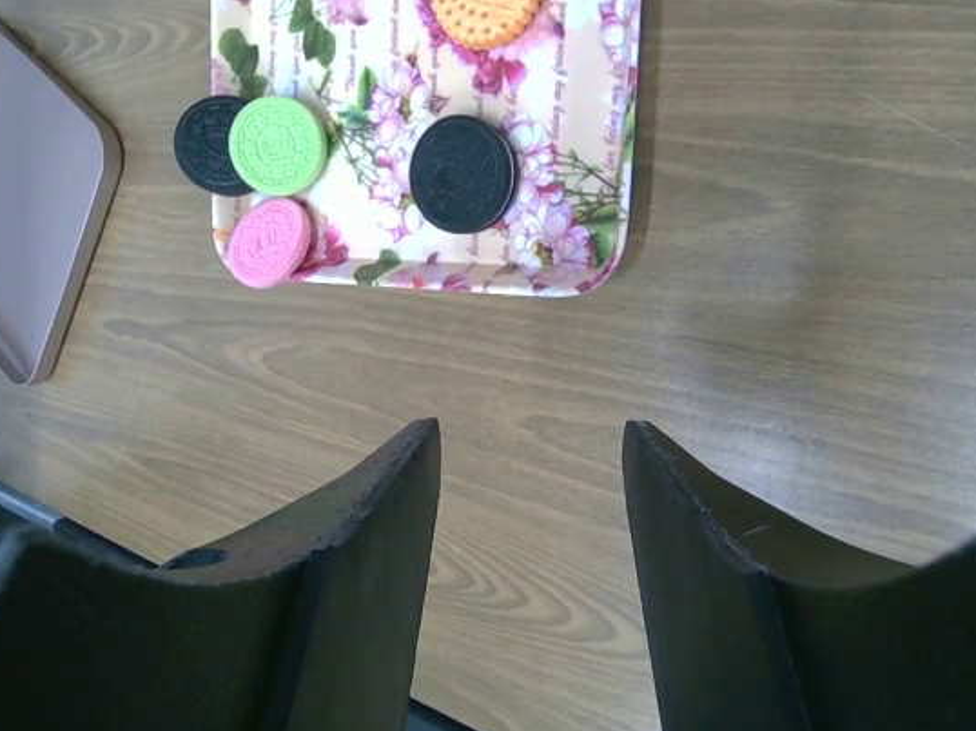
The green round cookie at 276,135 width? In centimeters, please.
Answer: 4.6 cm.
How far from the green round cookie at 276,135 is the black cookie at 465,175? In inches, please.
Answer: 4.0 in.
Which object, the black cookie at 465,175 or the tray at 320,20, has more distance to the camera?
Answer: The tray.
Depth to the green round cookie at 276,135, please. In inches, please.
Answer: 12.5 in.
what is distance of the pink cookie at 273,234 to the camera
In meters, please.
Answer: 0.326 m.
